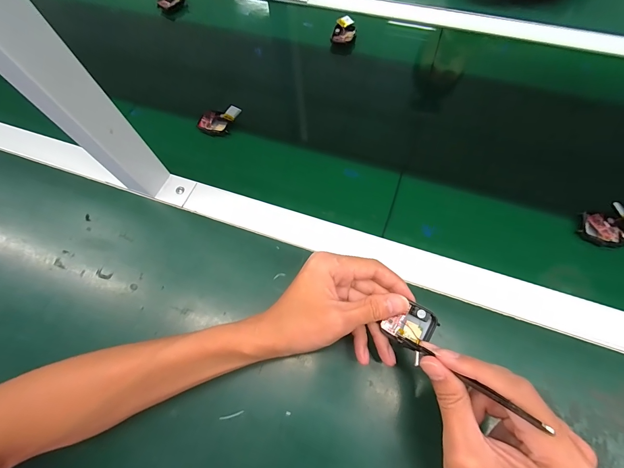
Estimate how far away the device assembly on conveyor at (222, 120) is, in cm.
42.0
